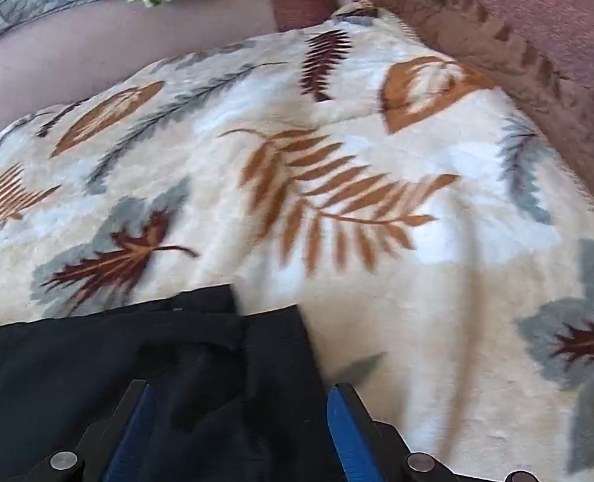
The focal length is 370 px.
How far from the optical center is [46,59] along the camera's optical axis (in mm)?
466

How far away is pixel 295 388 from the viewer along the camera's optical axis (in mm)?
156

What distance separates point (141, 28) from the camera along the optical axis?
0.482m

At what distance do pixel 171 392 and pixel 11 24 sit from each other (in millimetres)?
669

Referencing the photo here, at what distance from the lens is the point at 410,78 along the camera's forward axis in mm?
338

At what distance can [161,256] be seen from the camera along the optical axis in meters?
0.238

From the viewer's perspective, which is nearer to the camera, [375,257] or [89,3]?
[375,257]

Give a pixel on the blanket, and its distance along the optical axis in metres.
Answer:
[427, 297], 0.190 metres

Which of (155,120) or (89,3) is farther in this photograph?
(89,3)

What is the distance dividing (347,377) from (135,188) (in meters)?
0.233

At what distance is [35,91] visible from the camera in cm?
48.9

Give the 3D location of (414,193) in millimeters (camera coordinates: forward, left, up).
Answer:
(247, -81, 34)

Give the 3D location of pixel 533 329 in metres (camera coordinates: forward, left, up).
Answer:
(0.169, -0.131, -0.042)

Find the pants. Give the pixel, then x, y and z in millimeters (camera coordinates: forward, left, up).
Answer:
(3,394), at (149, 166, -83)

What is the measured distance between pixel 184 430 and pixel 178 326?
0.052 meters

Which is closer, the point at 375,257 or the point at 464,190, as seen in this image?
the point at 375,257

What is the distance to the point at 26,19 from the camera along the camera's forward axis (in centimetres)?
42.3

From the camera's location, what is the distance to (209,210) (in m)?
0.249

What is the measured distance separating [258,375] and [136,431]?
8.1cm
